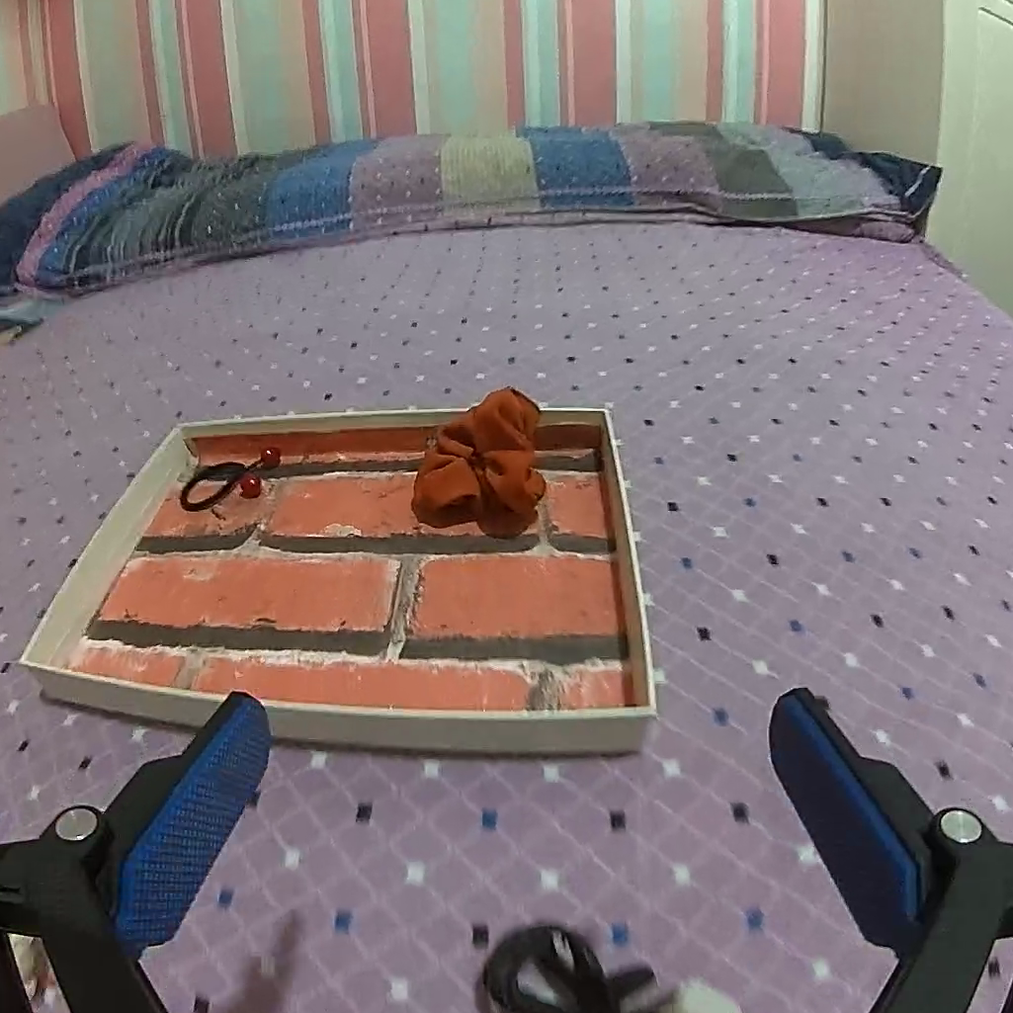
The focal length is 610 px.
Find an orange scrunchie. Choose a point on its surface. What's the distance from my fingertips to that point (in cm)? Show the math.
Where the fingertips would meet: at (517, 695), depth ≈ 12.9 cm
Orange scrunchie: at (477, 470), depth ≈ 37.1 cm
Ahead = object depth - fingertip depth = 37.1 - 12.9 = 24.2 cm
Right of the fingertips ≈ -2.2 cm
Down from the fingertips ≈ -7.1 cm
Straight-line distance = √(ahead² + right² + down²) = √(24.2² + (-2.2)² + (-7.1)²) = 25.3 cm
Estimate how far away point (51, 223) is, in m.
0.995
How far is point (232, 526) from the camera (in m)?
0.383
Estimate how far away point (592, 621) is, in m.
0.315
